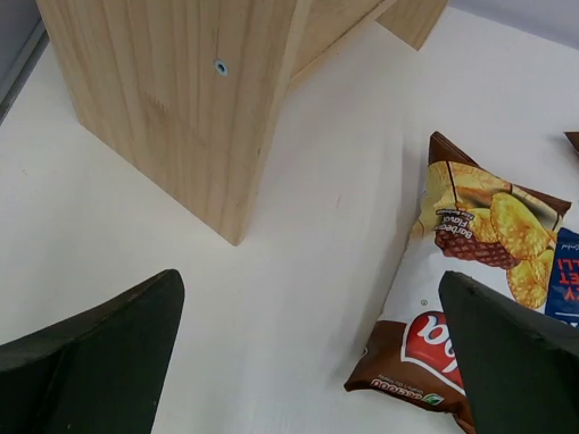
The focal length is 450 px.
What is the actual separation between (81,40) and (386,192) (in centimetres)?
31.8

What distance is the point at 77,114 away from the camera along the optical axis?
1.436 ft

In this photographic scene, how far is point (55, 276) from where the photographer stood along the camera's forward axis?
386 mm

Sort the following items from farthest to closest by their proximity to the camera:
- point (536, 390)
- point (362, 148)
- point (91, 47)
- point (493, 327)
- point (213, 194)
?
point (362, 148) > point (213, 194) > point (91, 47) > point (493, 327) > point (536, 390)

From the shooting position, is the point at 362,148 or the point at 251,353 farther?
the point at 362,148

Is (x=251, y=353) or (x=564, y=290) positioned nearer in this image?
(x=251, y=353)

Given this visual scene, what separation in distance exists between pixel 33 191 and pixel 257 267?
0.214 meters

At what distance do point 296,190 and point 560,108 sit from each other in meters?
0.428

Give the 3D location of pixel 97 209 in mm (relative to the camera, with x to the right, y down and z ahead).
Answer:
(-176, -7, 419)

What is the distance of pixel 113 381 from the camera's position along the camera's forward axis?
0.327ft

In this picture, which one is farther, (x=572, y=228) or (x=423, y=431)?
(x=572, y=228)

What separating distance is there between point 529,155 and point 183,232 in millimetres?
444

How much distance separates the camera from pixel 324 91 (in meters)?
0.536

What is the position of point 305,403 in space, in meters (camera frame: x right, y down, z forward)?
(0.014, 0.161, 0.377)

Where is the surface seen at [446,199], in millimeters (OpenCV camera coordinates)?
(150, -17, 413)

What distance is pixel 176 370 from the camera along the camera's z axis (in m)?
0.371

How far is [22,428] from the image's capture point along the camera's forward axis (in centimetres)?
7.0

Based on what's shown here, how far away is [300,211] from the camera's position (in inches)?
18.03

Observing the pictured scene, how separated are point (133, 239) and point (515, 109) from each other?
0.516 metres

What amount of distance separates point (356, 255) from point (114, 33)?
0.934 feet

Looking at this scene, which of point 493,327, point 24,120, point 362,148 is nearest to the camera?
point 493,327

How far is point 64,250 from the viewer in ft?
1.304

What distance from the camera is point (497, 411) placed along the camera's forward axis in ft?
0.331
